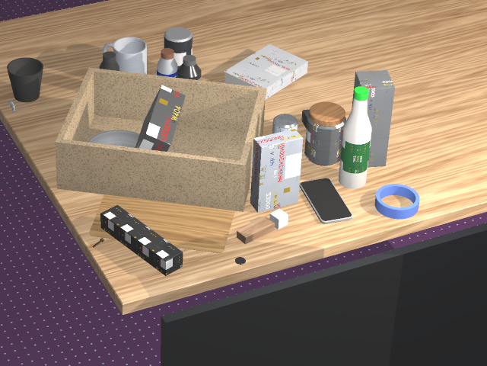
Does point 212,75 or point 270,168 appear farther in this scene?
point 212,75

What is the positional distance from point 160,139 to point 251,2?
86.8 cm

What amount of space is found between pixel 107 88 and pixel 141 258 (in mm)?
519

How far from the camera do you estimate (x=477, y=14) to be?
12.454 ft

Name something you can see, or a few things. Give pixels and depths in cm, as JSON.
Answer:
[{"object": "block", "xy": [255, 230], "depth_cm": 299.6}, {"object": "bottle", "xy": [356, 142], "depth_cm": 308.8}]

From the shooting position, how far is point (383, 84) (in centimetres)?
311.7

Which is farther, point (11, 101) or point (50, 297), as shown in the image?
point (50, 297)

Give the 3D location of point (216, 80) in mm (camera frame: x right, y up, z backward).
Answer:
(-64, 243, -3488)

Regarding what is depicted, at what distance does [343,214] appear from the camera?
3068 mm

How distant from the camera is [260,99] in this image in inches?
126.25

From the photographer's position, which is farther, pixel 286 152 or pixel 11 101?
pixel 11 101

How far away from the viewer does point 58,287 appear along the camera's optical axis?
4.073m

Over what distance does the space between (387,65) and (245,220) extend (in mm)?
727

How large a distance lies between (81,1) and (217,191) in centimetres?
248.0

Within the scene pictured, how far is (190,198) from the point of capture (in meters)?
3.076

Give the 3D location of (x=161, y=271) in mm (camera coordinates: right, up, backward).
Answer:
(-161, -173, -2897)

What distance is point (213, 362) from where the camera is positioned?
2.687 meters

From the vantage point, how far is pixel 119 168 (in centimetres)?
305.9
